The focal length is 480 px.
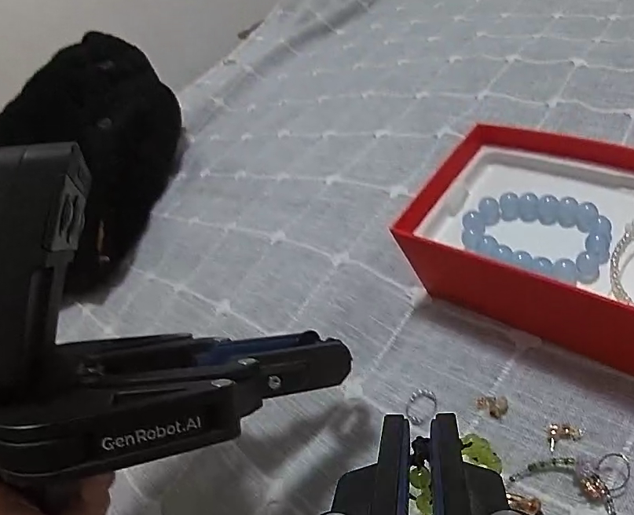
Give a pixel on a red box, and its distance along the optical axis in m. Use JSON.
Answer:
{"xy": [594, 326], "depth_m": 0.179}

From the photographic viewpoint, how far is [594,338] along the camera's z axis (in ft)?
0.608

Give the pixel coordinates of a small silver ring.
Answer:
[420,402]

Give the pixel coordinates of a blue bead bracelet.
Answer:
(539,235)

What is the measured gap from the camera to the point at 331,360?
7.95 inches

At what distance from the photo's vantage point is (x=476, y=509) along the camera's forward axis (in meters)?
0.079

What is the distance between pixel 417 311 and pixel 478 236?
0.206 feet

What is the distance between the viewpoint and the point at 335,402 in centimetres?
25.8

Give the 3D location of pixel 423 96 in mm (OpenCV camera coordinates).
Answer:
(99, -162, 454)

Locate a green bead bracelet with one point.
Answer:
(482, 452)

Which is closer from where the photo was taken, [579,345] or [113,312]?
[579,345]

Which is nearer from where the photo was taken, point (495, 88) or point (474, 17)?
point (495, 88)

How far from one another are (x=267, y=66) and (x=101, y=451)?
71.7 centimetres

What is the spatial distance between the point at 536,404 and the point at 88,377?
0.192 m

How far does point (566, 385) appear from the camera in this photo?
0.654 feet

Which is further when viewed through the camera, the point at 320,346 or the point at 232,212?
the point at 232,212

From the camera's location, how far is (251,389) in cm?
17.4

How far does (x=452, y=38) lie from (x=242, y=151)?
0.953ft

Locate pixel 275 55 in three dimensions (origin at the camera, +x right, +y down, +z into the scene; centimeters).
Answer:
(-8.1, -33.4, 75.3)

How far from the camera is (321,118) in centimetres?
52.6

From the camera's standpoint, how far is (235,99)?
0.722 m
